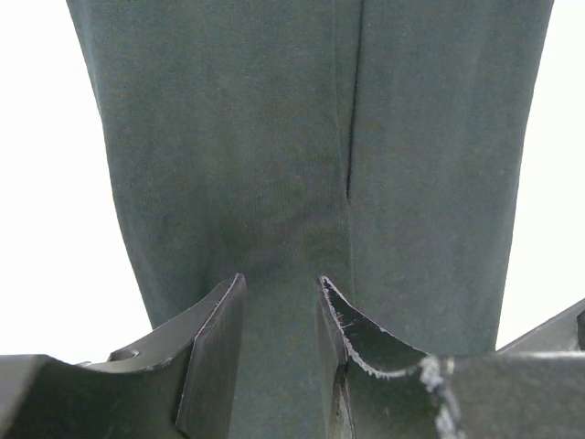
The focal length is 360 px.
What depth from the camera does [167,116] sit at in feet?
0.495

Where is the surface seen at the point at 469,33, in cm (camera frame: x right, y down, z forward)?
(9.5, -10.5, 19.5)

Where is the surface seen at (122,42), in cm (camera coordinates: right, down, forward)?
(-6.8, -7.0, 13.7)

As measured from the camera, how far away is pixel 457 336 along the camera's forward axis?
0.850 feet

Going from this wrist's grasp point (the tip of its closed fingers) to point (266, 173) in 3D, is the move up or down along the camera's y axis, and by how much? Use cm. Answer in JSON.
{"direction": "up", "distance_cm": 4.8}

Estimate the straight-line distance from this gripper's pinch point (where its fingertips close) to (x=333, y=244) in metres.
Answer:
0.055

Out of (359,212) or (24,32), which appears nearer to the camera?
(24,32)

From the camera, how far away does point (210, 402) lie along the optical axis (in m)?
0.085

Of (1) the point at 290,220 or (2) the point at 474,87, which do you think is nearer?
(1) the point at 290,220

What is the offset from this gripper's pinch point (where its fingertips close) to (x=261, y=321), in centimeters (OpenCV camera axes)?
(-1.2, 3.0, 4.9)

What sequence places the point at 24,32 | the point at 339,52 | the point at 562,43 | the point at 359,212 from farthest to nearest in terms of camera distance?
the point at 562,43
the point at 359,212
the point at 339,52
the point at 24,32

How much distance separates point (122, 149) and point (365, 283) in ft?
0.486

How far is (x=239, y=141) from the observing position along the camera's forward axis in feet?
0.538

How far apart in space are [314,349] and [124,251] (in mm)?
120

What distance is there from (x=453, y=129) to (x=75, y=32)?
0.194 meters

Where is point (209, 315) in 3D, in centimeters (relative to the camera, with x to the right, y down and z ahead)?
(-2.4, 2.5, 9.7)

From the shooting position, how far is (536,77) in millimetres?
220

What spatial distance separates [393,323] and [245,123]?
0.518 feet

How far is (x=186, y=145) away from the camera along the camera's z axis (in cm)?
15.7

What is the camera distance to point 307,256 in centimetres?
19.2

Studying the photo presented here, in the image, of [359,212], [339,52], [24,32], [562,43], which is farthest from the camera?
[562,43]

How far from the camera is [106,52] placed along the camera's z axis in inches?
5.36

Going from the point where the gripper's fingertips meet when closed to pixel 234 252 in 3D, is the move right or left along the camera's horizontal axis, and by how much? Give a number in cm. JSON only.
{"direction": "left", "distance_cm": 2.4}

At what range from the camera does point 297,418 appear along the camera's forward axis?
22.5 cm

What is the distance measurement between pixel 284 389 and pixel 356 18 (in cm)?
20.8

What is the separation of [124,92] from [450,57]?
6.60 inches

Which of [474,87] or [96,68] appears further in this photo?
[474,87]
